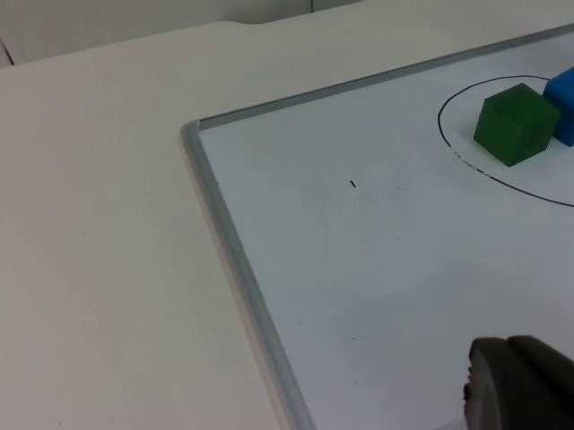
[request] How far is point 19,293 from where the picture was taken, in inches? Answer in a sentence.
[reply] The z-distance from the camera to point 19,293 is 18.0 in.
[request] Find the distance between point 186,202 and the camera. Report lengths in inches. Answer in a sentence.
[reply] Point 186,202 sits 20.4 in from the camera.
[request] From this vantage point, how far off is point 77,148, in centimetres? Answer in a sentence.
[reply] From where the picture was taken, point 77,148 is about 57.4 cm away.
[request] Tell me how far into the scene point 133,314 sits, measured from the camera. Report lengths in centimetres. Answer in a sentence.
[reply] The distance between the lens and point 133,314 is 44.0 cm.
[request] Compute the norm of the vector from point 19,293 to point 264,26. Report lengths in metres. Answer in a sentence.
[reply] As the crow flies, point 19,293 to point 264,26 is 0.453 m.
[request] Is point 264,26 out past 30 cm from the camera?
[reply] yes
